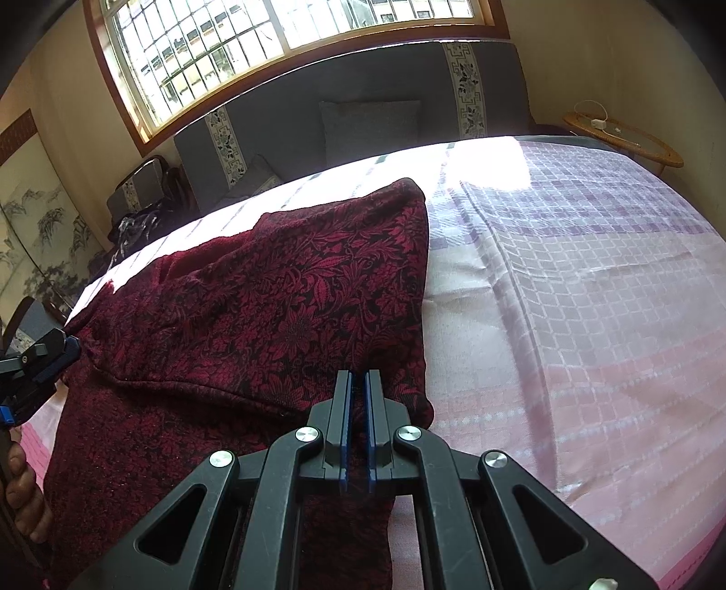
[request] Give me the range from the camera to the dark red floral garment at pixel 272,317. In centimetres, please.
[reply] 15.3 cm, roughly.
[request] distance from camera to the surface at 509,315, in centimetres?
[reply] 14.0 cm from the camera.
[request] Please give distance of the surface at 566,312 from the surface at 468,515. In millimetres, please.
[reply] 128 mm or so.
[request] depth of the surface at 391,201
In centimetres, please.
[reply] The depth is 18.1 cm.
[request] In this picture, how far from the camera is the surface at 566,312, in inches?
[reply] I'd estimate 5.0 in.
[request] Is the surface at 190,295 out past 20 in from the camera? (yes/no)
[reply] No
